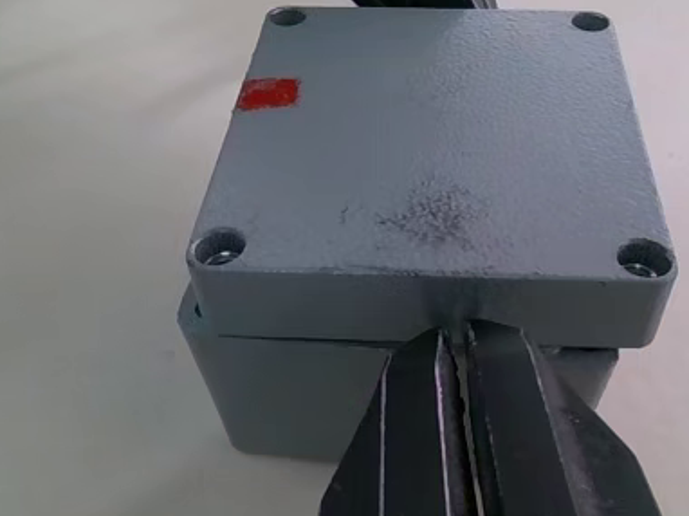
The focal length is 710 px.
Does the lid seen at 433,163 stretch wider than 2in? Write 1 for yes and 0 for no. 1
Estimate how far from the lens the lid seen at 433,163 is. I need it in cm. From where the picture was taken, the lid seen at 433,163 is about 10.9cm away.
